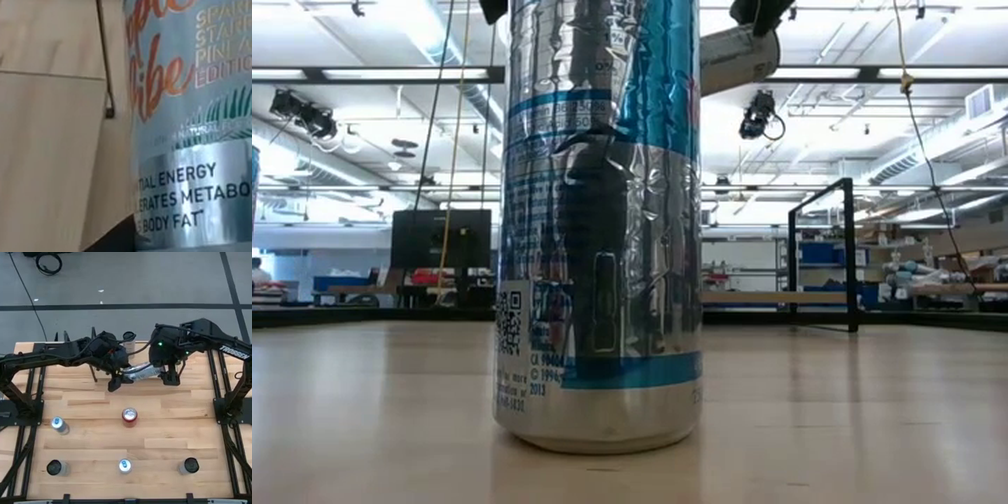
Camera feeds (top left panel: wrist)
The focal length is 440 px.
the spot at pixel (16, 90) camera range - 400 mm
depth at the spot at pixel (205, 176) - 75 mm
straight-line distance the spot at pixel (156, 181) to the spot at pixel (148, 140) - 9 mm
the spot at pixel (8, 209)–the spot at pixel (211, 120) distance - 283 mm
closer one (the spot at pixel (148, 140), the spot at pixel (8, 209)) - The spot at pixel (148, 140)
